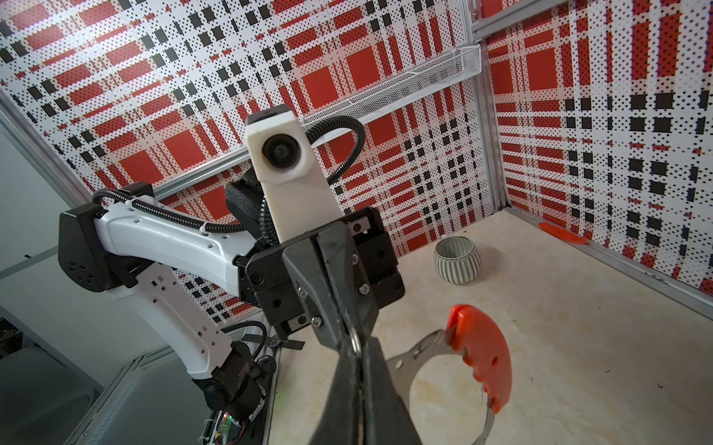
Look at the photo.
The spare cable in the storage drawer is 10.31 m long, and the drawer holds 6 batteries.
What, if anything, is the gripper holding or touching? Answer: The dark fingers are close to a curved grey piece with a red-orange part, but it isn't clear whether they are holding or touching it.
Please report the distance between the lens and the spot at pixel [608, 85]. Round it. Answer: About 0.41 meters
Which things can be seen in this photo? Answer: In view are a white and black robot arm with dark gripper fingers, a ribbed cup, a curved grey and red-orange piece, a small red-orange strip, a pale tabletop and plaid-patterned walls.
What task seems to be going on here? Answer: The exact task isn't clear, but a robot arm is working over a mostly empty table.
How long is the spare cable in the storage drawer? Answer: The spare cable is 10.31 m long.
So how far is the small red-orange strip at [563, 232] from the ribbed cup at [457, 260]? Round it. Answer: About 0.30 meters
Could you tell me how far apart the spot at pixel [382, 360] and the spot at pixel [510, 213] really are? Round it. Answer: About 0.77 meters
